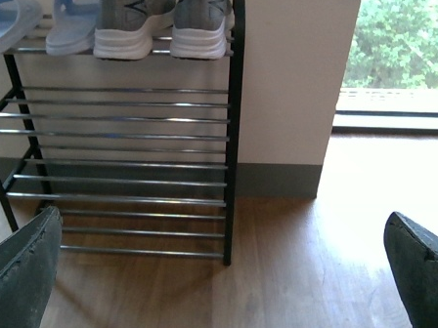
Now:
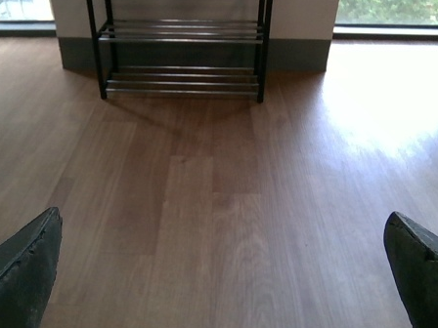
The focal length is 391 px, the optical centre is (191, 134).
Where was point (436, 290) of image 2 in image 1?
on the gripper
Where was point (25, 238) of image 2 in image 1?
on the gripper
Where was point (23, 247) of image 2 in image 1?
on the gripper
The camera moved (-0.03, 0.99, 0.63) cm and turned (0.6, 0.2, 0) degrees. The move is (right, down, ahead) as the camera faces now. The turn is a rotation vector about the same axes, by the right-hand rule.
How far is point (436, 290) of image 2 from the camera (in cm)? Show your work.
In image 1: it moves with the camera, so can't triangulate
Estimated depth ≈ 7.9 cm
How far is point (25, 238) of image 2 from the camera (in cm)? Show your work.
In image 1: it moves with the camera, so can't triangulate
Estimated depth ≈ 8.3 cm
